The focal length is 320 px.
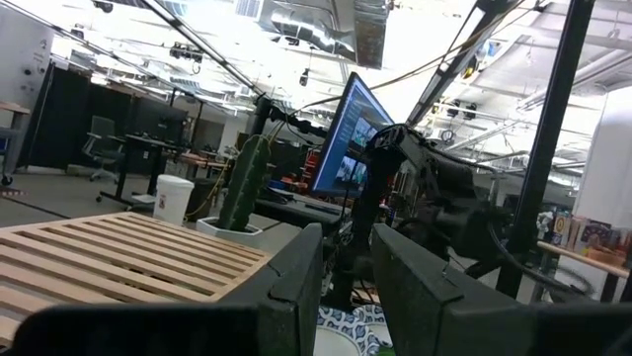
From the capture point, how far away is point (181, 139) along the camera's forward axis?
484.8 centimetres

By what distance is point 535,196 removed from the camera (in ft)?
2.377

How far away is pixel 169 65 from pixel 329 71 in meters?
2.605

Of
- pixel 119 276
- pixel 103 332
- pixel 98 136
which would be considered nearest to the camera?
pixel 103 332

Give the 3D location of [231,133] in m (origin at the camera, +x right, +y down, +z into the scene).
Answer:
(-1.449, -0.803, 5.319)

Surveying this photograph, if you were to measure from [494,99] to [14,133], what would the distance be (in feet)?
22.894

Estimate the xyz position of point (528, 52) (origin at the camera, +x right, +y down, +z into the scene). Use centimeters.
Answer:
(243.7, -148.9, 367.3)

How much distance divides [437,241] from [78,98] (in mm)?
6434

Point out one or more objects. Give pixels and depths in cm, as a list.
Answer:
- cactus [242,188]: 70.2 cm

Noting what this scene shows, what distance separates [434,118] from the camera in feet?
16.561

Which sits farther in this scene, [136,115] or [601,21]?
[136,115]

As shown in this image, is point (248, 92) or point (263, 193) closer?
point (263, 193)

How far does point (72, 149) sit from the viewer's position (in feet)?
17.059

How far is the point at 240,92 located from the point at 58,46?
2856 mm

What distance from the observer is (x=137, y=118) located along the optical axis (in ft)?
14.934

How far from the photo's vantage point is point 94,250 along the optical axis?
32.9 centimetres

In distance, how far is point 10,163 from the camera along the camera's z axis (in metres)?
4.528

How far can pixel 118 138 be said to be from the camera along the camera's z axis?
17.435ft
